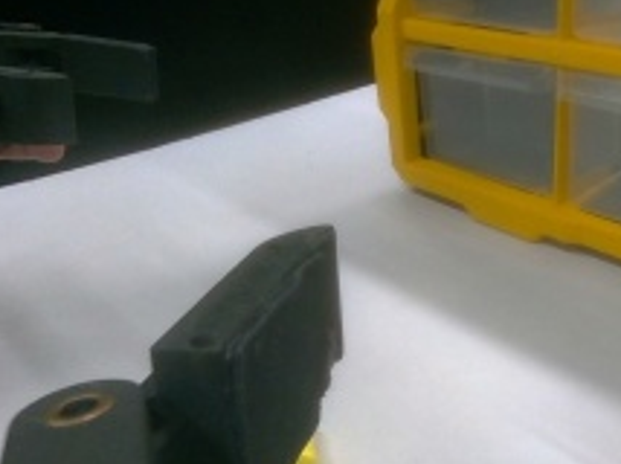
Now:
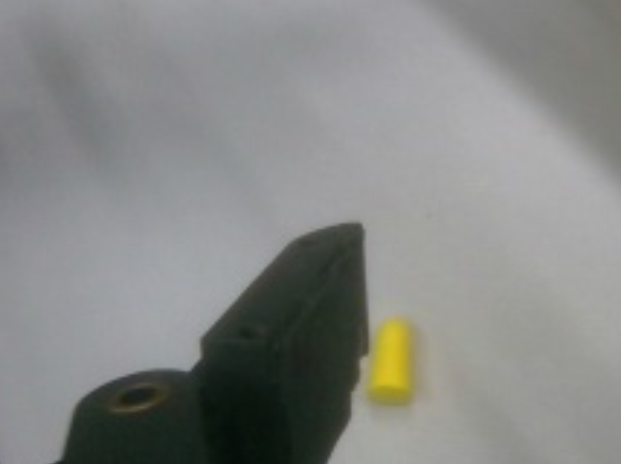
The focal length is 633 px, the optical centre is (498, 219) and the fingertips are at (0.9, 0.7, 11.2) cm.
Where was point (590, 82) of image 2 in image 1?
[436, 275]
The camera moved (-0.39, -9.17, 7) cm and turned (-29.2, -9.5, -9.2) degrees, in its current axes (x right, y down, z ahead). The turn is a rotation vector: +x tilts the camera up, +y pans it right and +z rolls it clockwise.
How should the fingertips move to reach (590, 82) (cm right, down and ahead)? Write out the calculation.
Match in image 1: (436, 275)
Lens distortion: small
Corrected for the turn = (436, 275) rotated by (29.2, 9.5, 9.2) degrees = (562, -67)
Parallax in y = -67 - 82 = -149 px
Pixels from centre = -67 - 219 = -286 px
Depth = (focal length * move down - pixels from centre * move ahead) / parallax = (633 * (-9.17) - (-286) * 7) / (-149) = (-5804.61 - (-2002)) / (-149) = -3802.61 / (-149) = 25.5 cm
Right of the camera = (x - centre x) * depth / focal length = (590 - 498) * 25.5 / 633 = 3.7 cm
Down from the camera = (y - centre y) * depth / focal length = (82 - 219) * 25.5 / 633 = -5.5 cm
Offset = (right, down, depth) - fingertips = (3.7, -5.5, 25.5) - (0.9, 0.7, 11.2) = (2.8, -6.2, 14.3) cm
Between the fingers? no
